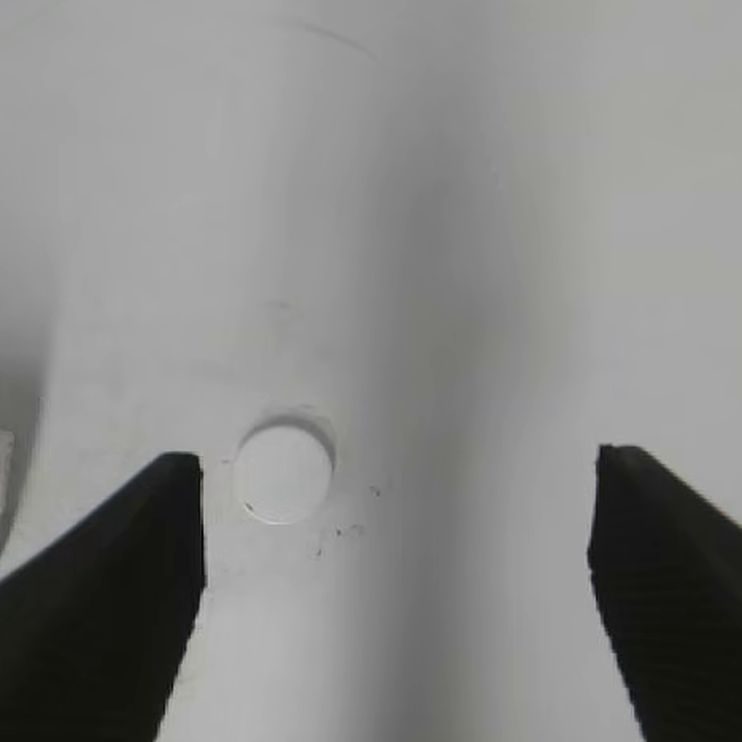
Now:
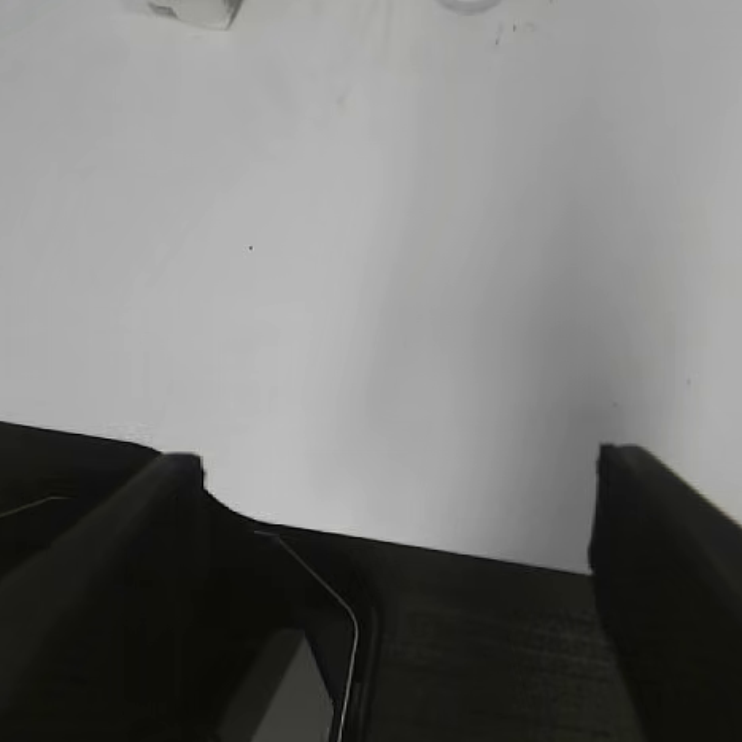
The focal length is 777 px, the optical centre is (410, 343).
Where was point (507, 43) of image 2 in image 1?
[331, 555]
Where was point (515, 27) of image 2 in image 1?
[338, 535]
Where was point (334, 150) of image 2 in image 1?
hidden
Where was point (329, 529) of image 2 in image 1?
out of view
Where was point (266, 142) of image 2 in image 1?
hidden
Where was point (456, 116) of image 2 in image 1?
[279, 649]
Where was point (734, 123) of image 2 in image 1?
[584, 621]
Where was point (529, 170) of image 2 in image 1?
[367, 702]
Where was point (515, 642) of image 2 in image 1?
out of view
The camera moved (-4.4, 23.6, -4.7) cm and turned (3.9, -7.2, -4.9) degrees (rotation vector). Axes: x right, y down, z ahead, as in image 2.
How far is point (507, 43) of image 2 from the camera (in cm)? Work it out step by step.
In image 1: (331, 555)
Lens distortion: small
With the camera's turn undone = (331, 555) rotated by (-3.9, 7.2, 4.9) degrees = (408, 608)
Parallax in y = 608 - 43 = 565 px
Pixels from centre = 608 - 343 = 265 px
Depth = (focal length × move down - pixels from centre × move ahead) / parallax = (777 × 23.6 - 265 × (-4.7)) / 565 = (18337.2 - (-1245.5)) / 565 = 19582.7 / 565 = 34.7 cm
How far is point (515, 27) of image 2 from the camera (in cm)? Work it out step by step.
In image 1: (338, 535)
Lens distortion: small
With the camera's turn undone = (338, 535) rotated by (-3.9, 7.2, 4.9) degrees = (417, 588)
Parallax in y = 588 - 27 = 561 px
Pixels from centre = 588 - 343 = 245 px
Depth = (focal length × move down - pixels from centre × move ahead) / parallax = (777 × 23.6 - 245 × (-4.7)) / 561 = (18337.2 - (-1151.5)) / 561 = 19488.7 / 561 = 34.7 cm
